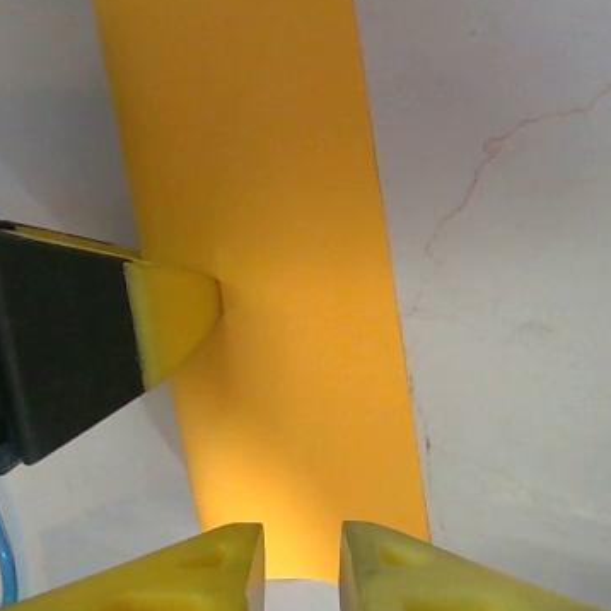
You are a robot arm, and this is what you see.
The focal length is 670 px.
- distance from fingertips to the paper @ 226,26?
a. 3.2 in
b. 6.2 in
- b
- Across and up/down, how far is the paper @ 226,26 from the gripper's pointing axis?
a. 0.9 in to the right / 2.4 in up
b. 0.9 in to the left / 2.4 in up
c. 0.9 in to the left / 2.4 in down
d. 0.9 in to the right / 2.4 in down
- b
